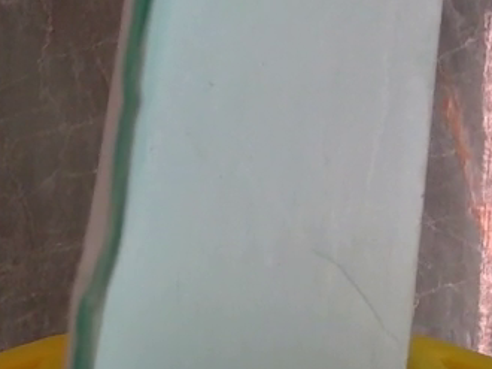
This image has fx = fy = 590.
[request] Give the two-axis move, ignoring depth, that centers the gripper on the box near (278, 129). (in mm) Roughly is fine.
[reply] right: 4, up: 42
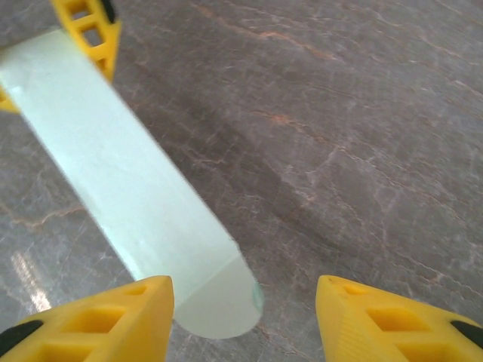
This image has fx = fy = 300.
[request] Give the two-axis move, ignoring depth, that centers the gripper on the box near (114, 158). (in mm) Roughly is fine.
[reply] left: 58, up: 23
